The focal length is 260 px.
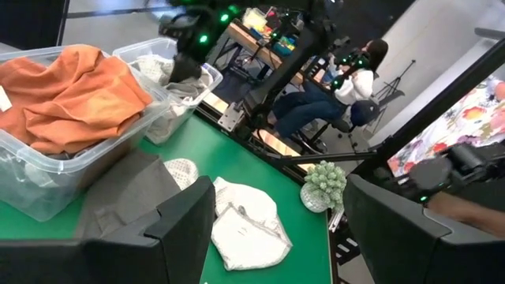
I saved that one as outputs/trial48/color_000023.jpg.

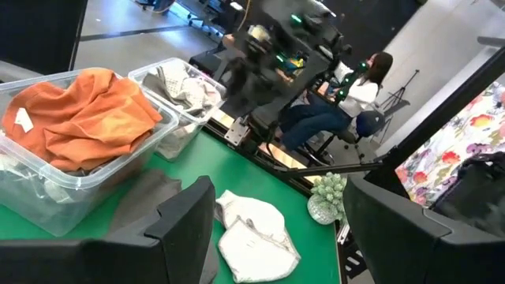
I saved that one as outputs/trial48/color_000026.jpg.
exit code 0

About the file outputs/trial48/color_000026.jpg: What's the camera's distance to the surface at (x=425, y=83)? Around 3853 mm
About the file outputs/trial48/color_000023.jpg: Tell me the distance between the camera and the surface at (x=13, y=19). Around 1433 mm
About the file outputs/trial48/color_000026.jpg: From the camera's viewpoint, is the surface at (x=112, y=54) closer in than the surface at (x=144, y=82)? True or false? False
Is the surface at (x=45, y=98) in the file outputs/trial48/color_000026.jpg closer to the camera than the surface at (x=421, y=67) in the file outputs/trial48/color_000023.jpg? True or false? True
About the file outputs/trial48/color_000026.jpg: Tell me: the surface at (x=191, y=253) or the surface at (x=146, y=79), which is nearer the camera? The surface at (x=191, y=253)
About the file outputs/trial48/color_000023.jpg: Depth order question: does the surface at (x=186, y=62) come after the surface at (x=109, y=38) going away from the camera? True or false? False
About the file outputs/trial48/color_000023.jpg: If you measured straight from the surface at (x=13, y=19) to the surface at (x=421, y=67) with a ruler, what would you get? Around 4567 mm
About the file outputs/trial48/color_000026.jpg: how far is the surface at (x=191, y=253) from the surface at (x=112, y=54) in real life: Around 2739 mm
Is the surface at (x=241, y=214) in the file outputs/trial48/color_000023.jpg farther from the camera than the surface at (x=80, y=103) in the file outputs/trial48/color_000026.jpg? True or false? True
